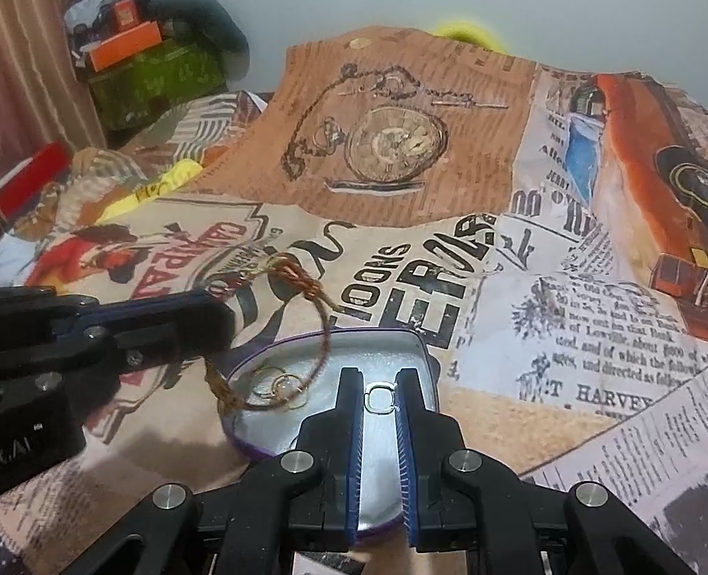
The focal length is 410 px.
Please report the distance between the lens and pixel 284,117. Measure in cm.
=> Maybe 56.2 centimeters.
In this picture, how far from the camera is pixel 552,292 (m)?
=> The camera is 0.230 meters from pixel 552,292.
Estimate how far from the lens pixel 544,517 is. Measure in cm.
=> The camera is 6.4 centimeters from pixel 544,517.
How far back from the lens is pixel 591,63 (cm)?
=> Estimated at 99.9 centimeters.
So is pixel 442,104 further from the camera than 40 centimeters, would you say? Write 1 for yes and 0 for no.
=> 1
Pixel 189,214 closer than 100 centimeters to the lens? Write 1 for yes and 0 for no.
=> 1
